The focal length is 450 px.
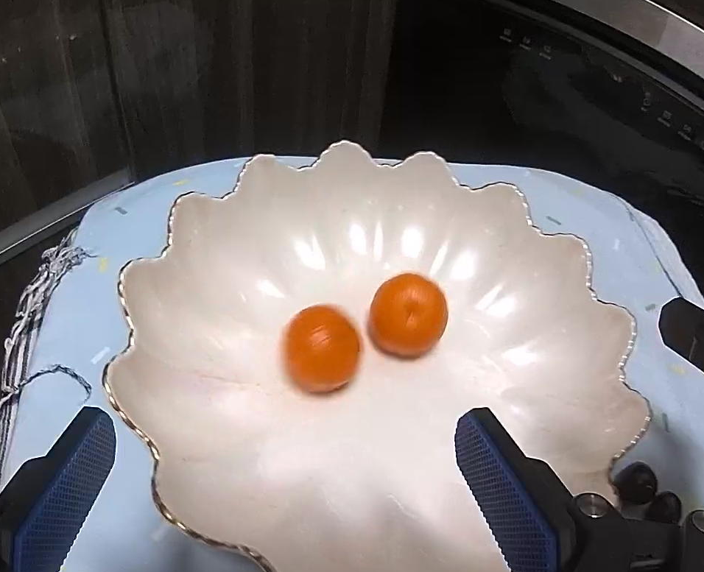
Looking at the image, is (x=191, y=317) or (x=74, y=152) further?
(x=74, y=152)

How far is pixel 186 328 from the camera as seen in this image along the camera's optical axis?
23.3 cm

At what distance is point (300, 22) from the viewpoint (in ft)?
1.67

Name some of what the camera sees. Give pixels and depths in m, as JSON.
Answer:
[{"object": "white scalloped bowl", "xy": [364, 485], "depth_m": 0.216}]

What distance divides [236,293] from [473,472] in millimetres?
198

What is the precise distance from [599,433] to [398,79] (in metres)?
0.57

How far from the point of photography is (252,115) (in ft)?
1.80

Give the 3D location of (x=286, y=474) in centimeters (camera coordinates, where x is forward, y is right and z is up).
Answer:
(21.3, -3.1, -9.5)

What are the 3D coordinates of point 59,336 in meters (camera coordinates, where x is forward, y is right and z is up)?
(0.243, -0.185, -0.033)

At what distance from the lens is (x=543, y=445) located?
23.2 cm

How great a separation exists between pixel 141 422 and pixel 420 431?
5.81 inches

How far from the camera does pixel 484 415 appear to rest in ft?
0.35

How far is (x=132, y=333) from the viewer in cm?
19.6

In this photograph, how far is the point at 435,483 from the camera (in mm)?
222

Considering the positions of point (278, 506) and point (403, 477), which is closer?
point (278, 506)

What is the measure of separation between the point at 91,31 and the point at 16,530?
1.413ft

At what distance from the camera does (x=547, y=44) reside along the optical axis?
17.51 inches

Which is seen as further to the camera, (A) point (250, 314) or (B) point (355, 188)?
(B) point (355, 188)
